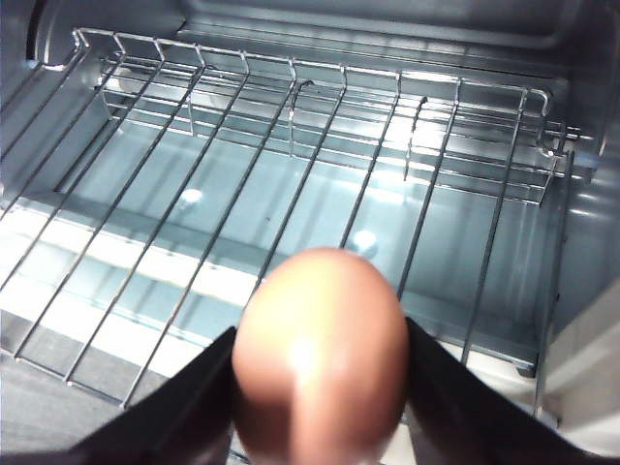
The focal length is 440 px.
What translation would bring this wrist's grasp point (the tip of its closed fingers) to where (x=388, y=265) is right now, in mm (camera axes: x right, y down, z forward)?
(36, -12, 101)

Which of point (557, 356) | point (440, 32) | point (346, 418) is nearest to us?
point (346, 418)

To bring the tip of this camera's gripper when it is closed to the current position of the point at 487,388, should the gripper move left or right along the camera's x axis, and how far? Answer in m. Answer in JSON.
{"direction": "right", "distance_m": 0.031}

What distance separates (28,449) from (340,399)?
7.77 inches

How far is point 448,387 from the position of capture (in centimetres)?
8.4

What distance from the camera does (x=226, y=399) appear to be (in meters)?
0.099

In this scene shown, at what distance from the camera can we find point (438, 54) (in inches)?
11.68

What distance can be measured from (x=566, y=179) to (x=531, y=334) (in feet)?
0.237

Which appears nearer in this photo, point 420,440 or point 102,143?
point 420,440

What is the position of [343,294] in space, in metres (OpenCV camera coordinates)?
(0.006, 0.014, 0.099)

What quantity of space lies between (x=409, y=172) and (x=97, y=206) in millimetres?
186

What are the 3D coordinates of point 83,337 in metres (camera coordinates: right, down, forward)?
(-0.123, 0.056, 0.230)

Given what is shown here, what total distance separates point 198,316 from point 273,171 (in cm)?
9.6

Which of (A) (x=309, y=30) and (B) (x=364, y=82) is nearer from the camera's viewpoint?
(B) (x=364, y=82)

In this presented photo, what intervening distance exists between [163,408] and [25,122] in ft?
0.729

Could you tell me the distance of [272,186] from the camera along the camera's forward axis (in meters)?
0.260

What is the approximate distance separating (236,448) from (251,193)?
147mm

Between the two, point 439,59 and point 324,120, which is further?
point 439,59

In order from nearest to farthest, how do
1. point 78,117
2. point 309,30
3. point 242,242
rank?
1. point 242,242
2. point 78,117
3. point 309,30

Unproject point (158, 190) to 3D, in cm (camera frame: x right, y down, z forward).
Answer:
(-9.6, -2.5, 26.5)

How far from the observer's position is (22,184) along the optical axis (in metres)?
0.241

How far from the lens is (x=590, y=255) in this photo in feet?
0.576

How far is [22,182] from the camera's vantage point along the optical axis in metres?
0.241

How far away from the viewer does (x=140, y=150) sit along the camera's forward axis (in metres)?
0.282

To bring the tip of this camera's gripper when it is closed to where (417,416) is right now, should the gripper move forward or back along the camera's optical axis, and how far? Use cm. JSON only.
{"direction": "back", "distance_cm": 2.6}

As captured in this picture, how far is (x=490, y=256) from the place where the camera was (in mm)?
220

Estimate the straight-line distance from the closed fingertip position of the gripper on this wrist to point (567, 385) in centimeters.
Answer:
9.5
